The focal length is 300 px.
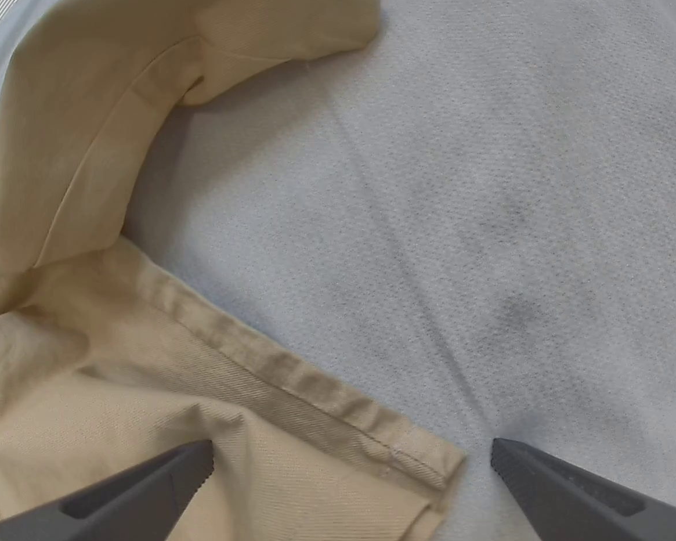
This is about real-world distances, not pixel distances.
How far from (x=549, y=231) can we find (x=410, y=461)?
80 mm

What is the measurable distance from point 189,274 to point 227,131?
5.6 centimetres

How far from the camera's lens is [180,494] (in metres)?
0.07

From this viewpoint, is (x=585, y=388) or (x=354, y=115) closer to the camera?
(x=585, y=388)

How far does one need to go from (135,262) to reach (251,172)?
0.06m

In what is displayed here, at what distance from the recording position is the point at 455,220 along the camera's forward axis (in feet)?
0.28

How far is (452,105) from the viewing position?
0.282 feet

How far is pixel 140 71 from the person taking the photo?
0.08 m

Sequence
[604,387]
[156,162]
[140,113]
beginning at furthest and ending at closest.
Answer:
1. [156,162]
2. [140,113]
3. [604,387]

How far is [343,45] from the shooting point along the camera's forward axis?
0.309 feet

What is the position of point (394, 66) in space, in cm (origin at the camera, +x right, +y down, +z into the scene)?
(1.9, -7.0, 9.2)

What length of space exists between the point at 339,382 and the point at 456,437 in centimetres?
4.0

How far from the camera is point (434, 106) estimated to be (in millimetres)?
88

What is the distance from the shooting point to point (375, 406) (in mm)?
85

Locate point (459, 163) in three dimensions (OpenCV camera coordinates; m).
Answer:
(0.036, -0.032, 0.085)

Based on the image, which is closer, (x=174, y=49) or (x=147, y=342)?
(x=174, y=49)

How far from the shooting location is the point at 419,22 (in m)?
0.09

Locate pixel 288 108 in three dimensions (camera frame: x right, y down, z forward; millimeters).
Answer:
(-18, -58, 101)

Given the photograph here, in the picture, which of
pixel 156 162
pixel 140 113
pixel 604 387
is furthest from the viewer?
pixel 156 162

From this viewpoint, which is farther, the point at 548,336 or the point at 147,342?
the point at 147,342

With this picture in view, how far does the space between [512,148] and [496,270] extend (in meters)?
0.04

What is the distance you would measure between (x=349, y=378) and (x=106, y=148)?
110 millimetres

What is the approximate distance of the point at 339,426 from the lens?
8.8cm
